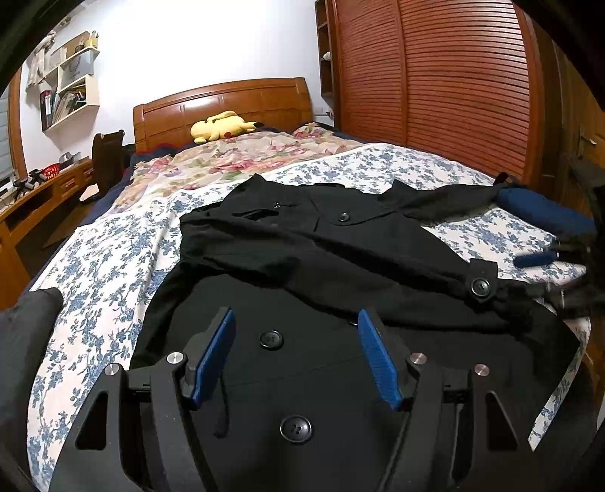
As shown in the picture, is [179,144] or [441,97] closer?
[441,97]

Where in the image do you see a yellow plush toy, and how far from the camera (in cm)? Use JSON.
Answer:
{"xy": [221, 127], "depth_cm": 136.4}

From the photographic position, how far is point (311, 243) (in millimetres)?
302

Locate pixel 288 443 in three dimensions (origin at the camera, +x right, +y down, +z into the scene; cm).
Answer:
(-0.6, 13.1, 12.4)

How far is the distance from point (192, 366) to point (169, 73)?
2.086 metres

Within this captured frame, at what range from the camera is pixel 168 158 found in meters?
1.221

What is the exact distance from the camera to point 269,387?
0.550 feet

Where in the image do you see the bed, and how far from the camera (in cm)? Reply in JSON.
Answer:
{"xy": [106, 250], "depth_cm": 39.9}

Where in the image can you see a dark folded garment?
(23, 341)

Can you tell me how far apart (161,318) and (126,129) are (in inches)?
76.71

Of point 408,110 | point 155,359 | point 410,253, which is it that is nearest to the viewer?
point 155,359

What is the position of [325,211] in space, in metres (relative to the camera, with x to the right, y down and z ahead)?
(0.054, -0.083, 0.440)

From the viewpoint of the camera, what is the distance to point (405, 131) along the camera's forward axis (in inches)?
37.96

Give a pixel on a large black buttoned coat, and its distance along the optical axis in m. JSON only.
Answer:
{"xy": [310, 261], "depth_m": 0.280}

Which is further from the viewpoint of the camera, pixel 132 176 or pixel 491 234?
pixel 132 176

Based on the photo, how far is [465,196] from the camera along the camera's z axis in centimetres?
43.9

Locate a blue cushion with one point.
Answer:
[545,212]

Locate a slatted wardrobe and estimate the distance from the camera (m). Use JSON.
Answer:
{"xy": [454, 83], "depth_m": 0.581}

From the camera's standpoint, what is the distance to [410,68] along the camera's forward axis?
74.3 centimetres

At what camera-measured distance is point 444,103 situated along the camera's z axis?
2.225 feet

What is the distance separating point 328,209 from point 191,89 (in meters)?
1.710

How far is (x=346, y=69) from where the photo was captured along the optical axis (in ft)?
3.916

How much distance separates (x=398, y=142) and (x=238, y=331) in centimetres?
121.3
